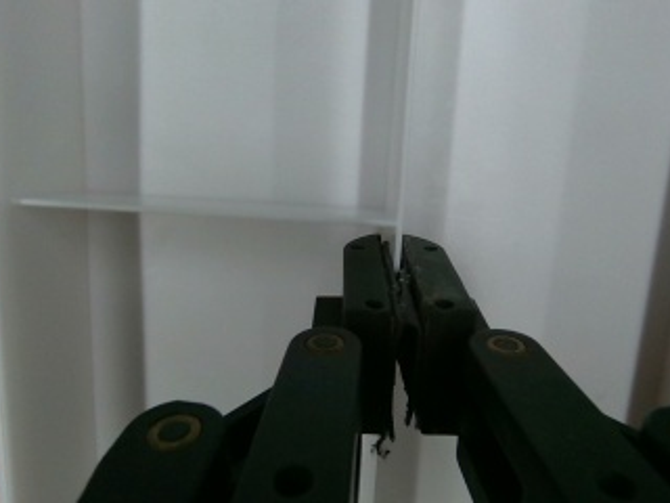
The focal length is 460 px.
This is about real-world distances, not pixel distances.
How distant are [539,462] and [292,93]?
0.126 metres

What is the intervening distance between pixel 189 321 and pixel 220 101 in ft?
0.244

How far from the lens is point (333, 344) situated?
0.073 m

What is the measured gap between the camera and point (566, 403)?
2.35 inches

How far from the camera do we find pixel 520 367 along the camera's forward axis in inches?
2.65

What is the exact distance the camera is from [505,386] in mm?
63

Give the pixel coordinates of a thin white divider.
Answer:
[405,126]

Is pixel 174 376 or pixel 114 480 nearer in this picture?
pixel 114 480

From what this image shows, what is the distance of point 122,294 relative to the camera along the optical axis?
0.520 feet

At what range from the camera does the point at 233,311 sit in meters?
0.153

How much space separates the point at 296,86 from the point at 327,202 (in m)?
0.038

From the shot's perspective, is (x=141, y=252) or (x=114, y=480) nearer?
(x=114, y=480)

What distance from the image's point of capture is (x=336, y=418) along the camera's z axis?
0.058 meters

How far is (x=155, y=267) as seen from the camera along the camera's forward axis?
15.4 centimetres

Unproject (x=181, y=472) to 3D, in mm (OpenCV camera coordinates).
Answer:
(-17, 25, 52)

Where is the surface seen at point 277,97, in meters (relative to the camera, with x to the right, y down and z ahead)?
(-0.018, -0.049, 0.146)
